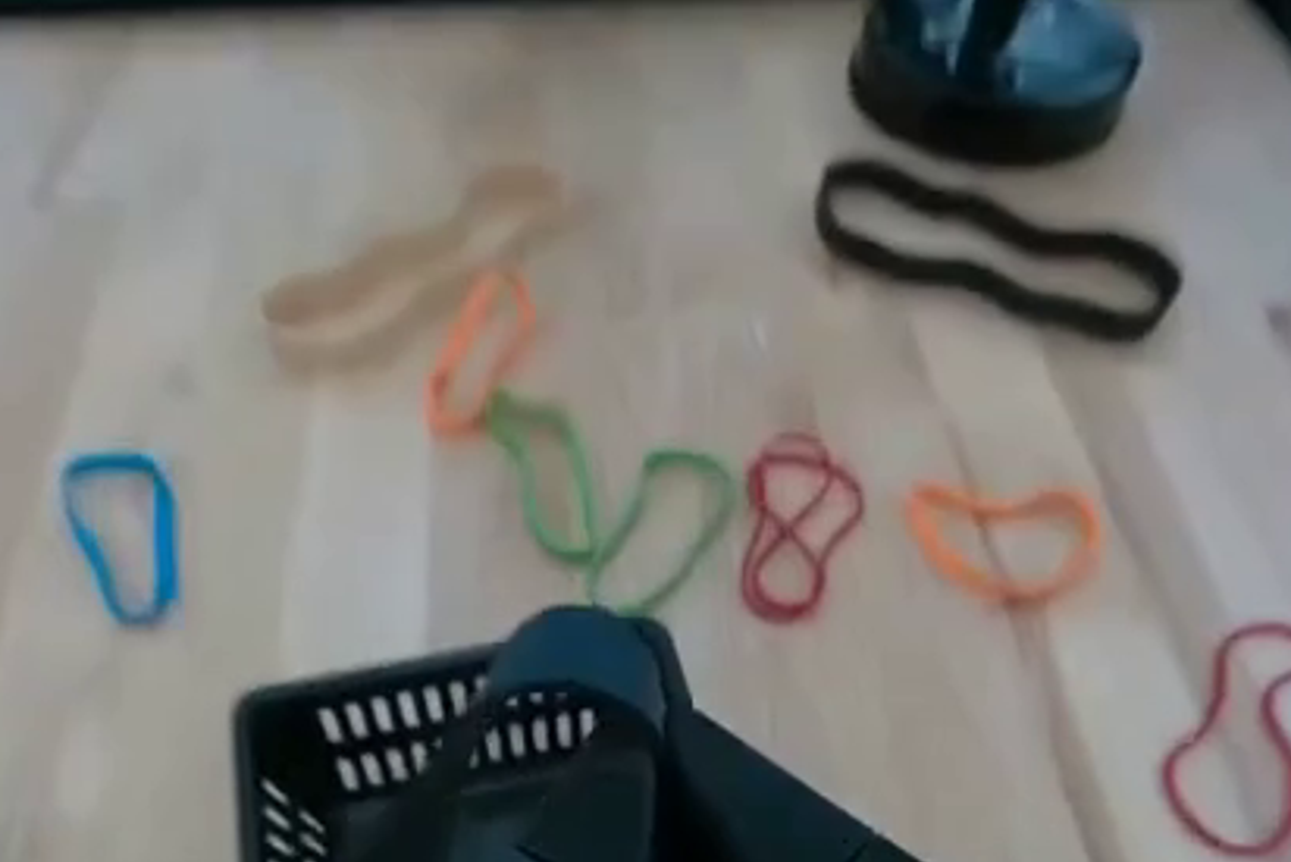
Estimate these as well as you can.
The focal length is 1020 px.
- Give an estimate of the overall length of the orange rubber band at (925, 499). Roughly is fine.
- 0.06 m
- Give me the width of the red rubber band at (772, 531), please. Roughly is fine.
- 0.03 m
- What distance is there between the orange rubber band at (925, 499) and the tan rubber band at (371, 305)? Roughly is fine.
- 0.22 m
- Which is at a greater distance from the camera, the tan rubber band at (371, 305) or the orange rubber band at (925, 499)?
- the tan rubber band
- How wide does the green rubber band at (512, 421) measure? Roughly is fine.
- 0.03 m
